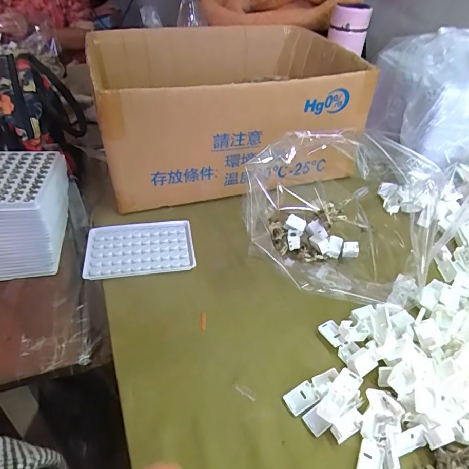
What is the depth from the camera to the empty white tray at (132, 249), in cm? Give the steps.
Edge pixels: (85, 255), (193, 244)
True size parallel to the image plane ≈ 13.8 cm
Apparent size = sqrt((193 - 85)^2 + (255 - 244)^2) = 109 px
Focal length ≈ 380 px
Depth = focal length * true size / apparent size = 380 * 13.8 / 109 = 48.1 cm
